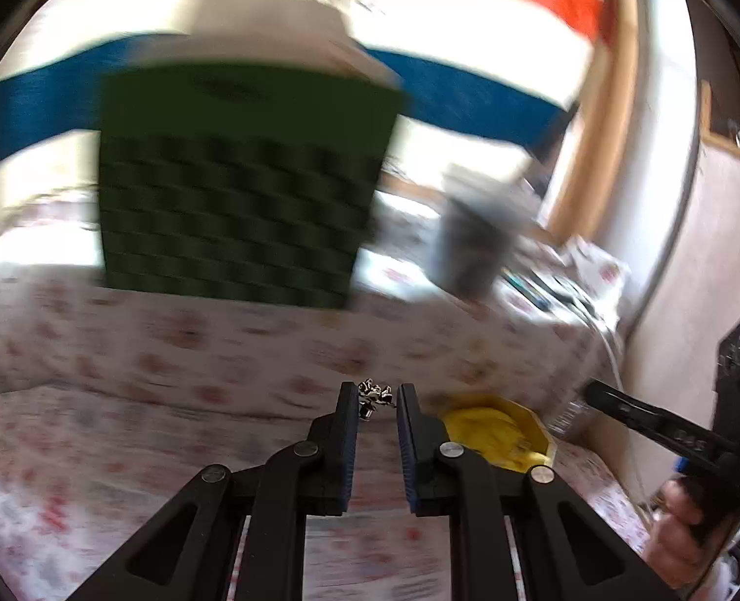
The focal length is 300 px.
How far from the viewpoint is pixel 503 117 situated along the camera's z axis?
0.656 feet

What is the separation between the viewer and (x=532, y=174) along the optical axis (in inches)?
8.39

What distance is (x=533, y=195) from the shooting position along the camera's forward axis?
21.6 cm

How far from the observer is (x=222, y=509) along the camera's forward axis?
0.174 feet

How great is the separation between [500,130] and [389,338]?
0.20 meters

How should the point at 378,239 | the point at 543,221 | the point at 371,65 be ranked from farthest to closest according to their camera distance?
the point at 543,221 > the point at 378,239 > the point at 371,65

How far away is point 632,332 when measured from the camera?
0.31 metres

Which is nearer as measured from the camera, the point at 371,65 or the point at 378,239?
the point at 371,65

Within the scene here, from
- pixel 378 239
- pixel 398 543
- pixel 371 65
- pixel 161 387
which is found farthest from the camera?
pixel 378 239

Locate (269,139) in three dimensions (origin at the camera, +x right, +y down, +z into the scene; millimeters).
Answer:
(-48, -77, 123)

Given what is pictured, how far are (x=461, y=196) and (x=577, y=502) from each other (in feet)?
0.71

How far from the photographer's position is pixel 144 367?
0.20 m

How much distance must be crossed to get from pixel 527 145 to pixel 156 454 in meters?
0.40

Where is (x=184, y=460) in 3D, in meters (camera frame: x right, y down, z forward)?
(-0.150, 0.126, 0.182)

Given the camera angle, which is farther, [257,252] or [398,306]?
[398,306]

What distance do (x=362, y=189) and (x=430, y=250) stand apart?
124mm

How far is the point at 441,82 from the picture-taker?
0.19 metres

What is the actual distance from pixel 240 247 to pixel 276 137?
0.06m

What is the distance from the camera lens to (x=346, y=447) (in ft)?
0.26

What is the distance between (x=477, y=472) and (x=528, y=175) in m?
0.24

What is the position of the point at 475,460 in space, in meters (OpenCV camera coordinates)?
(0.029, 0.043, 0.070)

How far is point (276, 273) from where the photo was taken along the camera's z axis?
164mm

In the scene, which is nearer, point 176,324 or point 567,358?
point 176,324
